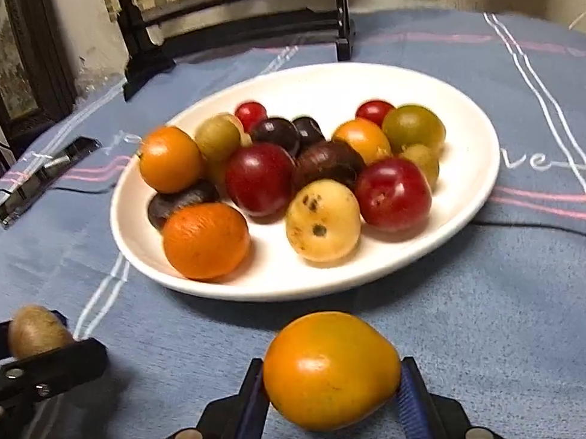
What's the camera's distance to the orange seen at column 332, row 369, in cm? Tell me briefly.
About 9.8 centimetres.
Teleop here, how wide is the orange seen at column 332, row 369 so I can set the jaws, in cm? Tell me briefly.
Looks like 3.7 centimetres.
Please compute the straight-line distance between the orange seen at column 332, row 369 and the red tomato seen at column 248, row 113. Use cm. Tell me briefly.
Around 24.3 centimetres, point to point.
